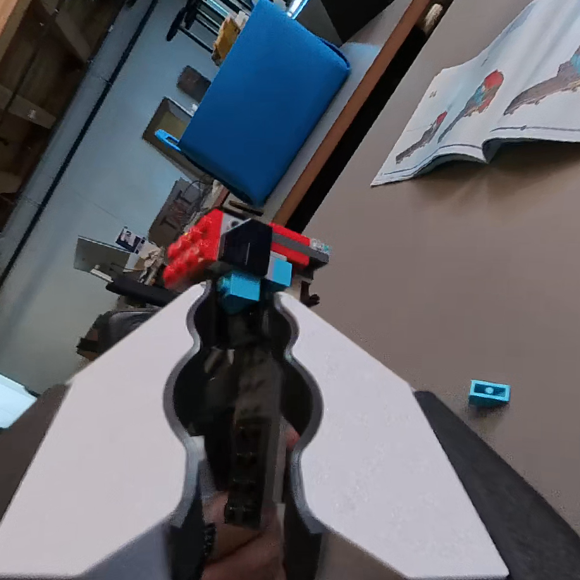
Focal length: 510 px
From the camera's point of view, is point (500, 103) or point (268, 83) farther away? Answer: point (268, 83)
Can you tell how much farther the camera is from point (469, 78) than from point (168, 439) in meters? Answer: 0.398
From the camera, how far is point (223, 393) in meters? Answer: 0.219
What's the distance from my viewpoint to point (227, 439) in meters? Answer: 0.234
